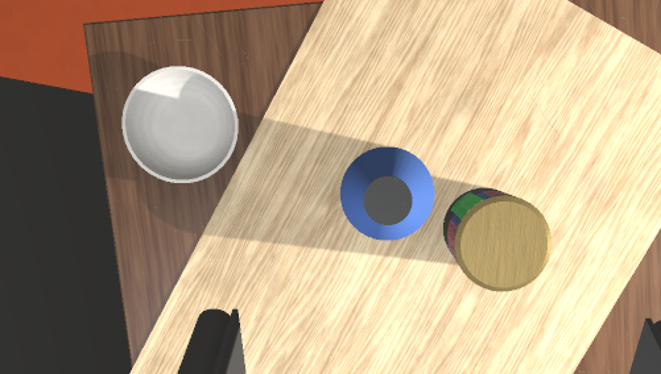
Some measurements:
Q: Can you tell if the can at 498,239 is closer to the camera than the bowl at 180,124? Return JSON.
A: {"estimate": true}
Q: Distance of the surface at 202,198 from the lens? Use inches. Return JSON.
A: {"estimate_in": 24.9}
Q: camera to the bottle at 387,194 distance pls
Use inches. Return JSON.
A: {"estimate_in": 16.3}
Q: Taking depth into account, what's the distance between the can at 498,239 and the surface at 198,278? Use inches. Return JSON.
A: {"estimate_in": 11.2}
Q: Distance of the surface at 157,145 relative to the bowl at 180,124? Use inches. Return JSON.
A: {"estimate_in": 1.1}
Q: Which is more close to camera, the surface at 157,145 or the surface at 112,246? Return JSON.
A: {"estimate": "surface at 157,145"}
